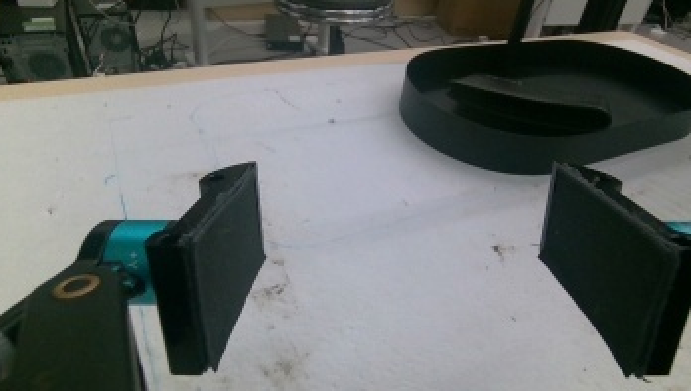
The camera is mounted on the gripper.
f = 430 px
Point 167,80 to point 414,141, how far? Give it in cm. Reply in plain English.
Somewhere around 20.5 centimeters.

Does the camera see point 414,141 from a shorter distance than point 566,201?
no

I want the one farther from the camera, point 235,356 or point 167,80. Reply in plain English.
Point 167,80 is further away.

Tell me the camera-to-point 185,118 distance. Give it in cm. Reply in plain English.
I'd estimate 30.8 centimeters.

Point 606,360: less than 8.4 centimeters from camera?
no

